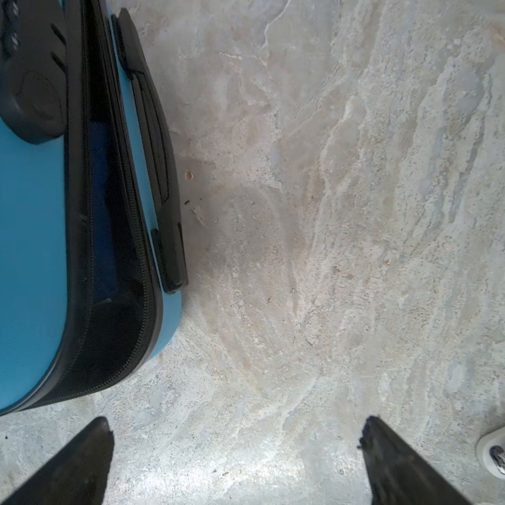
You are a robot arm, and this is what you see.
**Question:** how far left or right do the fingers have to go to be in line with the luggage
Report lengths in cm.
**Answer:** 8.4 cm to the left

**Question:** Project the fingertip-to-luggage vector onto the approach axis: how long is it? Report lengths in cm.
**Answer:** 4.0 cm

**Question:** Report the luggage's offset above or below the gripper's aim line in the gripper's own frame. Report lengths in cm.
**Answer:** 3.8 cm up

